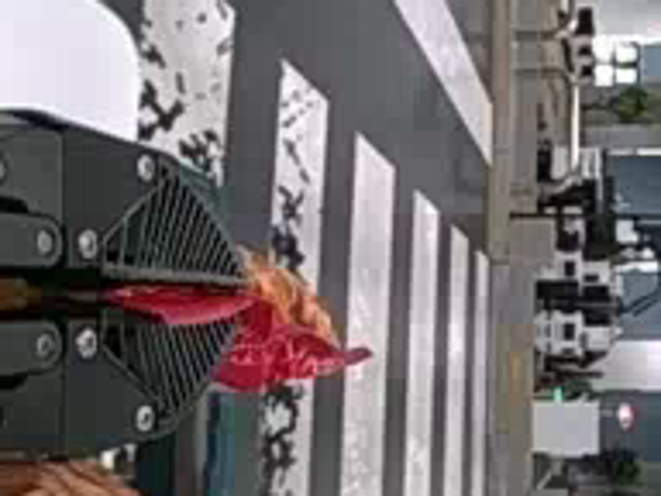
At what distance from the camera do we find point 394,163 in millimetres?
3764

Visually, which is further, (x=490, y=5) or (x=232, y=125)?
(x=490, y=5)

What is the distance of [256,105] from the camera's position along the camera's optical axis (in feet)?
7.995

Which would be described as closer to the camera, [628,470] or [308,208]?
[308,208]

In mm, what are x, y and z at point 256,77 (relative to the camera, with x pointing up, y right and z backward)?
(524, -213, -2424)

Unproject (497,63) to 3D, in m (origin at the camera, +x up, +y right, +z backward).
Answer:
(1.639, 1.496, -6.584)

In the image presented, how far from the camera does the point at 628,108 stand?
44.622 ft

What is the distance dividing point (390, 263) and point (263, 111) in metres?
1.425

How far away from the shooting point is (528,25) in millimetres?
7394

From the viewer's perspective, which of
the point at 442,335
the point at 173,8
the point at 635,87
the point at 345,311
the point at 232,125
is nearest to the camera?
the point at 173,8

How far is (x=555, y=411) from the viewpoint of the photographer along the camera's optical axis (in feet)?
26.995

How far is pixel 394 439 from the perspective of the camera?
369.7 centimetres

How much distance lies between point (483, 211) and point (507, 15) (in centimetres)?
192.0

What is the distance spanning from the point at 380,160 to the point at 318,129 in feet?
2.461

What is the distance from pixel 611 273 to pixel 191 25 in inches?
346.94

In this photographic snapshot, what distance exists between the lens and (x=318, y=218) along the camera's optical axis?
9.375ft

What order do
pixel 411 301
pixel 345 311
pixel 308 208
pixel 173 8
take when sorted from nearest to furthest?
pixel 173 8 → pixel 308 208 → pixel 345 311 → pixel 411 301

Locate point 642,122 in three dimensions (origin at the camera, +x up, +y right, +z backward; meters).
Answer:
(2.425, 5.929, -13.586)

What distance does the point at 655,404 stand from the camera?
13637 millimetres

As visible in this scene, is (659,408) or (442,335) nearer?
(442,335)

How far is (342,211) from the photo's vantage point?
3.113 m

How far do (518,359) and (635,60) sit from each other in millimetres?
8834

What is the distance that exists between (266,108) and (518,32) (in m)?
4.947
